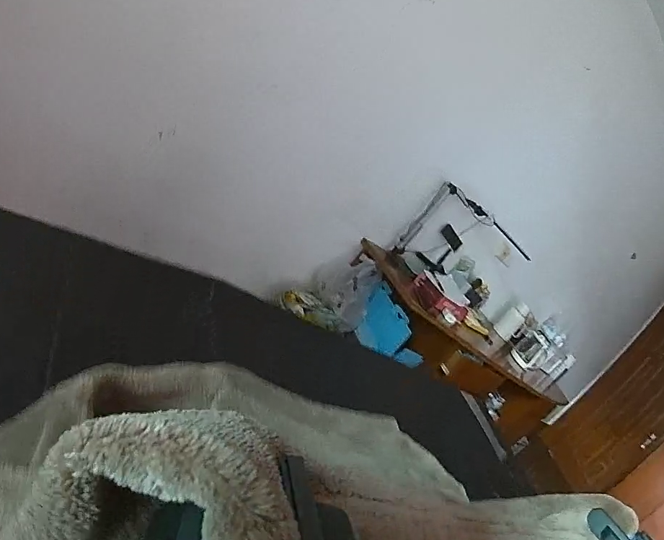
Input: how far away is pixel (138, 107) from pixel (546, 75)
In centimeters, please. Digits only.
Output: 175
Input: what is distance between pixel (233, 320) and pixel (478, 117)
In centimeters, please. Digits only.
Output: 172
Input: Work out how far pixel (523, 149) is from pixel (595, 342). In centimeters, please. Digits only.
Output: 214
